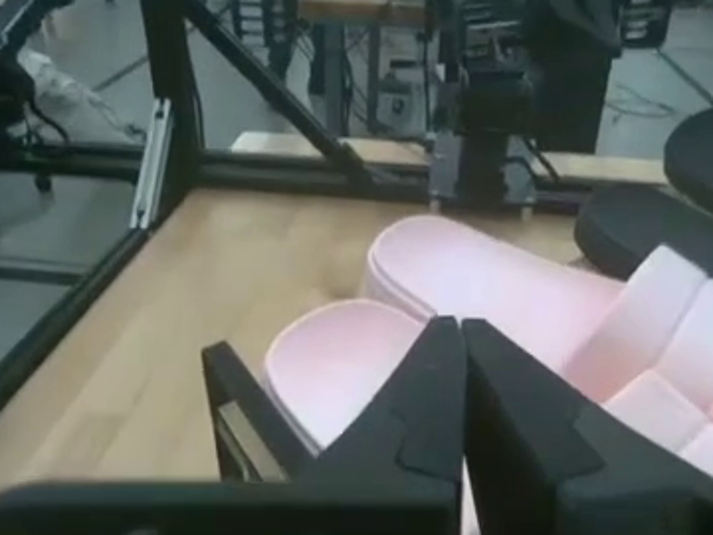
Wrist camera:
Should the end effector go left or right so it's aligned with the pink slides near 605,351?
(A) right
(B) left
A
Estimate how far from the lens the pink slides near 605,351 is.
(A) 0.61 m
(B) 0.38 m
(C) 0.14 m
(D) 0.23 m
D
